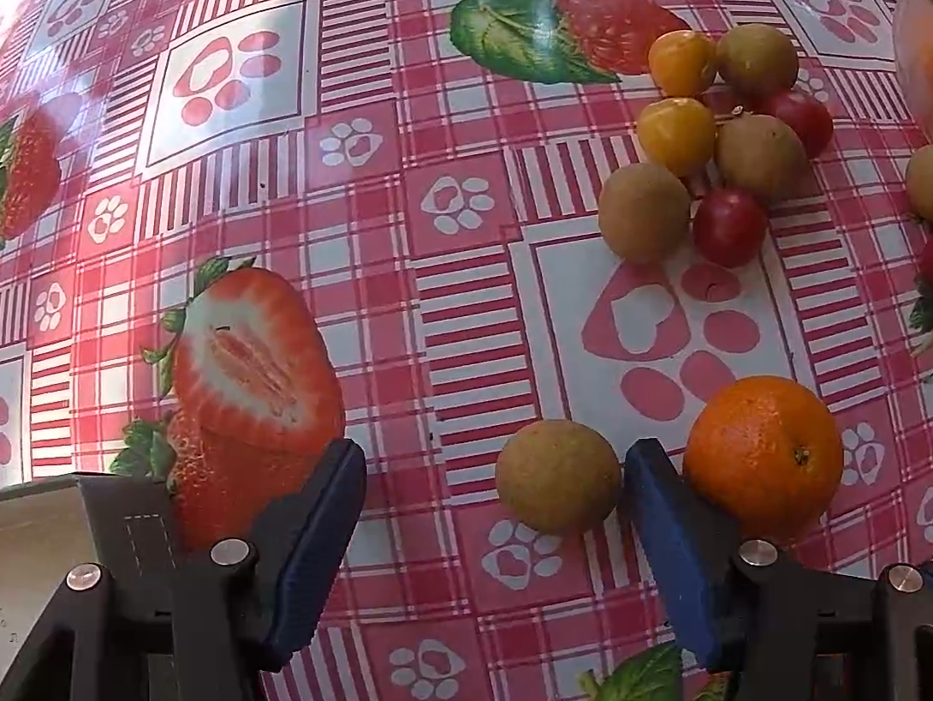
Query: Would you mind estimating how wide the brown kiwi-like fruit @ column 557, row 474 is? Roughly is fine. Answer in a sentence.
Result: To grasp the brown kiwi-like fruit @ column 557, row 474, the gripper must open about 27 millimeters.
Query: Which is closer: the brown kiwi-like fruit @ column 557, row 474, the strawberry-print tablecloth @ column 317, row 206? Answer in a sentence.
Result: Checking the brown kiwi-like fruit @ column 557, row 474 against the strawberry-print tablecloth @ column 317, row 206, the one with less depth is the brown kiwi-like fruit.
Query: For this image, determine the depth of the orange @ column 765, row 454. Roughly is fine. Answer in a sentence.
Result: The distance from the camera to the orange @ column 765, row 454 is 94 millimeters.
